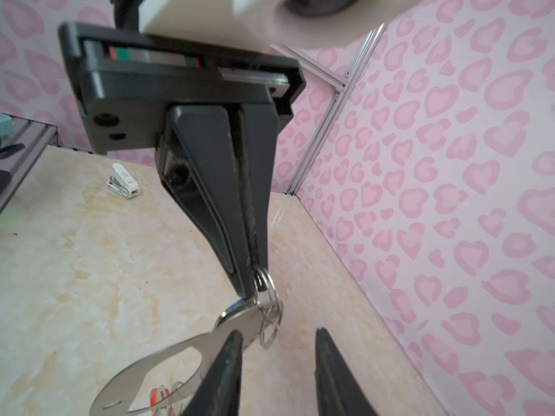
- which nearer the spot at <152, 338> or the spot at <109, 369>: The spot at <109, 369>
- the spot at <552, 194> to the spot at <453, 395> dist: 15 inches
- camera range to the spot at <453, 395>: 18 inches
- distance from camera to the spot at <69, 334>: 11 inches
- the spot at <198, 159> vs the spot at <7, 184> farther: The spot at <7, 184>
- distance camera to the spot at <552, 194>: 15 inches
